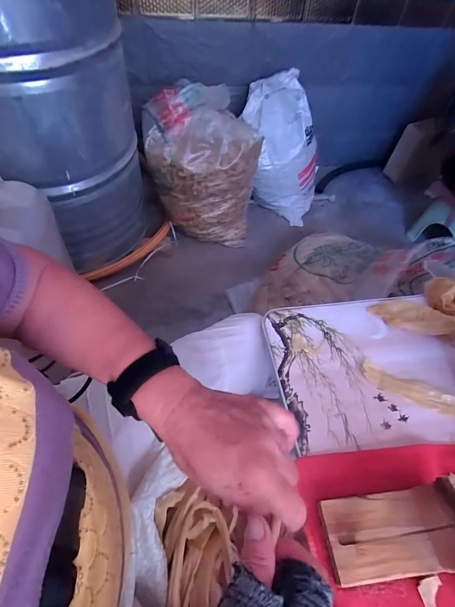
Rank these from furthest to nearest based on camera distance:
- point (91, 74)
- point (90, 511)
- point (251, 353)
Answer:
1. point (91, 74)
2. point (251, 353)
3. point (90, 511)

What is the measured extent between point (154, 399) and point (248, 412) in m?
0.076

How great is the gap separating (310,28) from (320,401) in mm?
1430

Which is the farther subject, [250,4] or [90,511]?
[250,4]

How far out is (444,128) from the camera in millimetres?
1296

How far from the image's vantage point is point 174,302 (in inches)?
45.63

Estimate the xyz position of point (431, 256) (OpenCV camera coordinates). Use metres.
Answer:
(0.534, -0.124, 0.833)

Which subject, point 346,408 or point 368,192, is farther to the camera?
point 368,192

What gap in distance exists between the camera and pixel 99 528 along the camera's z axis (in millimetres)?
243

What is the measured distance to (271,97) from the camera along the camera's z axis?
49.97 inches

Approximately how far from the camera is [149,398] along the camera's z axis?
254mm

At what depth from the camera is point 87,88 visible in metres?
0.805

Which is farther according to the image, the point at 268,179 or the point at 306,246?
the point at 268,179

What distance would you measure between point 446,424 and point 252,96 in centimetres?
136.5

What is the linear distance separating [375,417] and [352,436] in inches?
1.52

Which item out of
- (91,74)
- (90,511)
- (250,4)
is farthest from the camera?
(250,4)

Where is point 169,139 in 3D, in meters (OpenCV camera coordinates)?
(-0.198, -0.561, 1.092)

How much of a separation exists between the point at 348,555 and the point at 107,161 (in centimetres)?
101.9

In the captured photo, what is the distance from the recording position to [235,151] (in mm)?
1105

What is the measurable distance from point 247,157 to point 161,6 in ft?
3.336

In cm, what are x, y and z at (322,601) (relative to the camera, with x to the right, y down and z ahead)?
(5.6, 17.6, 18.8)

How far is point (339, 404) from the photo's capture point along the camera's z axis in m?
0.373

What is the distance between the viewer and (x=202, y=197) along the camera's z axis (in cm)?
116.2
